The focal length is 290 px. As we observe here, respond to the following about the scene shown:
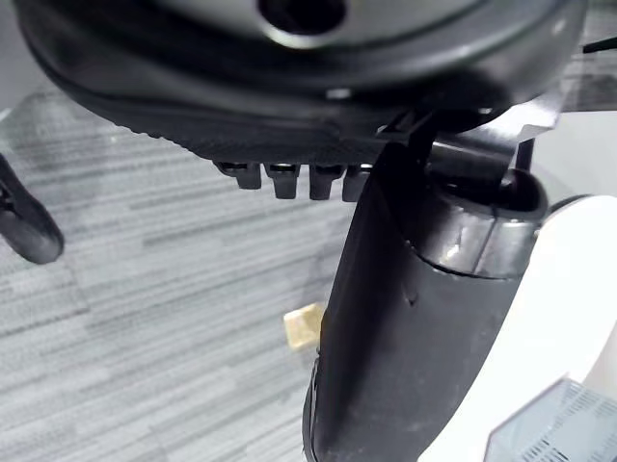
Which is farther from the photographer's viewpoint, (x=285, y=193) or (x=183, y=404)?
(x=183, y=404)

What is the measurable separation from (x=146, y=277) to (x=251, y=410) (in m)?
0.492

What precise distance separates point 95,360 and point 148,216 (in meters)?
0.328

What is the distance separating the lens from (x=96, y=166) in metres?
0.497

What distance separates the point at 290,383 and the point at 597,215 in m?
0.823

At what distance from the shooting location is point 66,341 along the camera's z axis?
56.4 centimetres

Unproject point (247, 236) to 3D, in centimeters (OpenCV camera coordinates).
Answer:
(-16.2, -2.4, 64.6)

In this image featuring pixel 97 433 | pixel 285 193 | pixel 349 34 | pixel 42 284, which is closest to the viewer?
pixel 349 34

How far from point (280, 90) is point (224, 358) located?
0.782 meters

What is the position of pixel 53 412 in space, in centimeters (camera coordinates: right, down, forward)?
(-55.6, 34.6, 59.6)

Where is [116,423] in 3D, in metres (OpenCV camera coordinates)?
(-0.466, 0.404, 0.662)

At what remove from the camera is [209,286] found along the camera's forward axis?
648 millimetres

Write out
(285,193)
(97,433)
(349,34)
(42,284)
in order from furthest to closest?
(97,433)
(42,284)
(285,193)
(349,34)

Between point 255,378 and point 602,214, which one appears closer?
point 602,214

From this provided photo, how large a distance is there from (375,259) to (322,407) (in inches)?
1.55

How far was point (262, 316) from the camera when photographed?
732 mm

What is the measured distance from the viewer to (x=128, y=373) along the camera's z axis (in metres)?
0.637

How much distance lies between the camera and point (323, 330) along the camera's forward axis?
72mm

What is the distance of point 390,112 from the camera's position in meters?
0.047

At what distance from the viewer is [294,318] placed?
2.532 feet

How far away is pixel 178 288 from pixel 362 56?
66.7 cm

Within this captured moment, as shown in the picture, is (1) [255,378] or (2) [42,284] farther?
(1) [255,378]

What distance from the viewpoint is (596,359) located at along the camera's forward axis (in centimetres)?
79.6
